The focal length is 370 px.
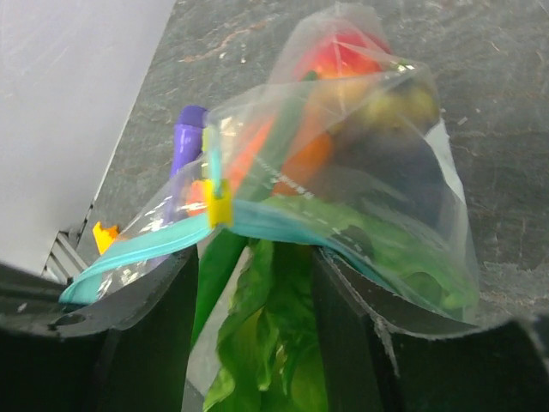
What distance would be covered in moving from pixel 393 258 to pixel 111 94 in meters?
0.667

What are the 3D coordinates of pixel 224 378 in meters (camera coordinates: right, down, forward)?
(-0.020, 0.068, 0.146)

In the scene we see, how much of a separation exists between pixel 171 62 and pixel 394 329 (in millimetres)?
609

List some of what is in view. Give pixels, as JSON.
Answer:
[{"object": "clear floppy plastic zip-top bag", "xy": [419, 172]}]

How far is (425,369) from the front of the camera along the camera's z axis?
5.3 centimetres

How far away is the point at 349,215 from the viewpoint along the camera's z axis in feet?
0.489

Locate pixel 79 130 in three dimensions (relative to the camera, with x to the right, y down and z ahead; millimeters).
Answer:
(-353, -137, 653)

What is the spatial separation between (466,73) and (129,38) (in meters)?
0.586

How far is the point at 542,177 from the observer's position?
0.266 metres

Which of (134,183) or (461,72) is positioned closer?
(461,72)

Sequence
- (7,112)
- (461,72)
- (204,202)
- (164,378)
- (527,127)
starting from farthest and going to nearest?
(7,112), (461,72), (527,127), (204,202), (164,378)

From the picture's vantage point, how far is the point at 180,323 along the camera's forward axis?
0.110m

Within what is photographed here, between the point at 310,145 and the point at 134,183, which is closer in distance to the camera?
the point at 310,145

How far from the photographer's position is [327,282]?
112mm

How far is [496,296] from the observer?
26.5 centimetres

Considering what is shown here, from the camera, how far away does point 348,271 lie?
0.108 meters

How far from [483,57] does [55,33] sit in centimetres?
60.9

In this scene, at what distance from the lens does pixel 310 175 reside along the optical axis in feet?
0.478
